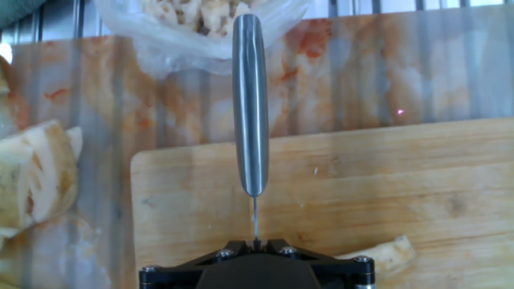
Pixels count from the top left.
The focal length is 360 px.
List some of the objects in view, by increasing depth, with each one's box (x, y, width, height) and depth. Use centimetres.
- cut bread piece: [335, 236, 82, 41]; 27.7 cm
- cut bread piece: [0, 120, 83, 118]; 29.0 cm
- clear plastic bag: [96, 0, 216, 79]; 29.6 cm
- wooden cutting board: [132, 118, 382, 171]; 30.0 cm
- cut bread piece: [0, 56, 10, 40]; 33.6 cm

